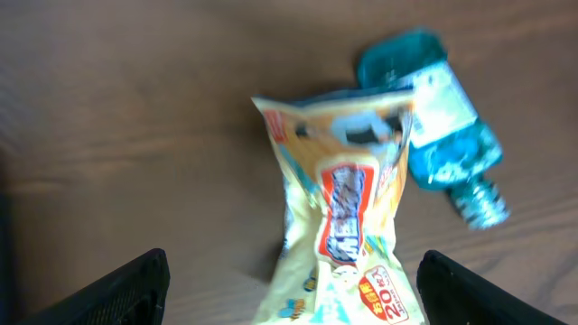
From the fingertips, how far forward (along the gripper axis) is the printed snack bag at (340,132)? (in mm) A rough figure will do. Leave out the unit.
139
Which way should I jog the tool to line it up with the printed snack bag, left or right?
right
